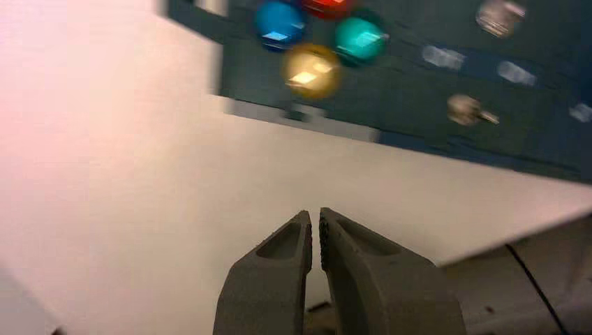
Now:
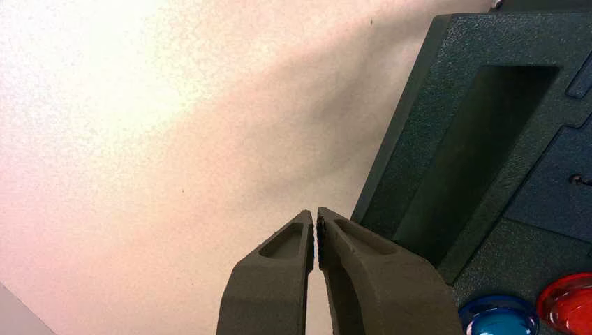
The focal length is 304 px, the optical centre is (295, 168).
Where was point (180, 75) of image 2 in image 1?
out of view
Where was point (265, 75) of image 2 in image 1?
out of view
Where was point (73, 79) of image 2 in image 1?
out of view
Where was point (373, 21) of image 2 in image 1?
out of view
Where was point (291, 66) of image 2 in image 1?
out of view
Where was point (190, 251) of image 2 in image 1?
[76, 95]
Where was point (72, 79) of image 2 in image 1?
out of view
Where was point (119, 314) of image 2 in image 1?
[20, 190]
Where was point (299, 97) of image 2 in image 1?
out of view
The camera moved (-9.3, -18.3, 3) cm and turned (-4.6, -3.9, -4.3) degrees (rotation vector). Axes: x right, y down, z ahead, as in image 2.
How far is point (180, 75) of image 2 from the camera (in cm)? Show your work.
In image 1: out of view, so can't triangulate
Depth by eye ≈ 19.8 cm
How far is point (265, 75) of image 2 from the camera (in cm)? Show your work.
In image 1: out of view, so can't triangulate
Depth by eye ≈ 19.0 cm
